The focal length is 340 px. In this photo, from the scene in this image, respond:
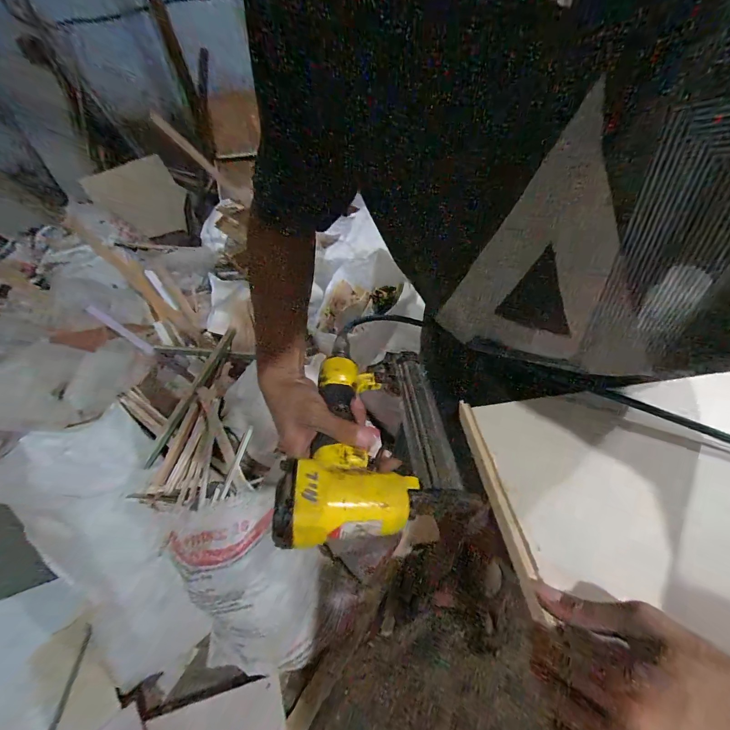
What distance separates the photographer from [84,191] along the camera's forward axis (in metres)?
1.493

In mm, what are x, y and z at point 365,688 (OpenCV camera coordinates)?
(-1, 826, 842)

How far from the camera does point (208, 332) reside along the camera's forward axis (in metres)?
0.969

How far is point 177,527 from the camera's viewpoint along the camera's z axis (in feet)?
2.411

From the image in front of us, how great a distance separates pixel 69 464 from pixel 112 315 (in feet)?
1.560

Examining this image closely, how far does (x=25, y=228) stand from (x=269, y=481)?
6.662 ft

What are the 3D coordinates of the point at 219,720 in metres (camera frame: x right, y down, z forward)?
(-0.351, 0.858, 0.792)

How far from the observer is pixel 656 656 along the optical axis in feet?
0.615

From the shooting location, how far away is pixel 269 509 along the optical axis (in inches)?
29.97

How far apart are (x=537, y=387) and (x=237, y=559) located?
2.279ft

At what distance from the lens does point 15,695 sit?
3.705ft

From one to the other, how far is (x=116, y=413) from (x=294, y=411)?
0.810 meters

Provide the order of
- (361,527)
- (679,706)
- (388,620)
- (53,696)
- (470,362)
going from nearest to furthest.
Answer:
1. (679,706)
2. (361,527)
3. (470,362)
4. (388,620)
5. (53,696)

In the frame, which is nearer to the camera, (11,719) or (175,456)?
(175,456)

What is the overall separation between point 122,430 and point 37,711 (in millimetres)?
1236

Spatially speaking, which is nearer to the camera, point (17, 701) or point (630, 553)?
point (630, 553)

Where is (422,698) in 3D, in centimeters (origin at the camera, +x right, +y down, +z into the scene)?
(14.1, 83.5, 82.7)

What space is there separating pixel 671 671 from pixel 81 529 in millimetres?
1084

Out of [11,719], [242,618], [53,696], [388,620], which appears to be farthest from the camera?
[53,696]

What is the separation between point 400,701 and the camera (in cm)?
82.5

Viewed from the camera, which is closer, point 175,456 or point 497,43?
point 497,43

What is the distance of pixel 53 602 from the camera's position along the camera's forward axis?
1.190 meters

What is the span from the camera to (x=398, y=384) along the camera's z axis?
405 millimetres
